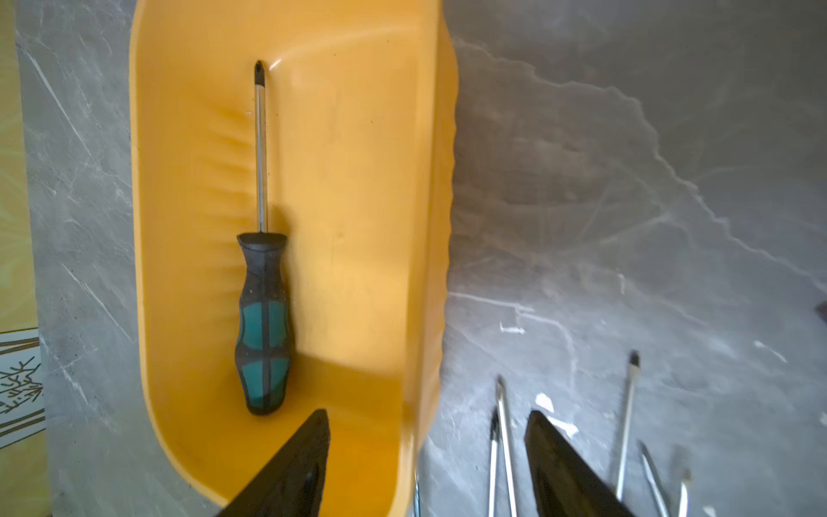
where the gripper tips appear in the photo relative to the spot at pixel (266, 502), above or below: Above.
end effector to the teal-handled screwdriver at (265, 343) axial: 77 millimeters.
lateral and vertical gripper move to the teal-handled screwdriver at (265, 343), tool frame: Left by 95 millimeters / down by 38 millimeters.
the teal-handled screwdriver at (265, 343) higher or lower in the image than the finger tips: Higher.
